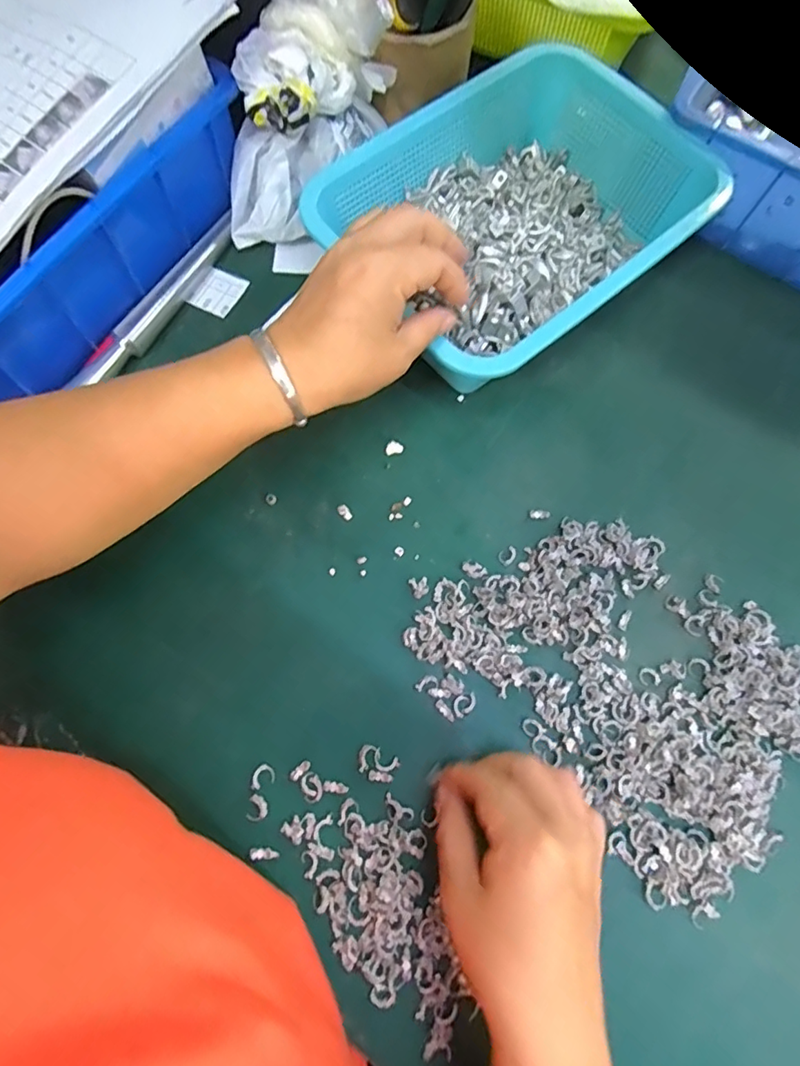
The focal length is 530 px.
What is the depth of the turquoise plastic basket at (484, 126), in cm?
38.5
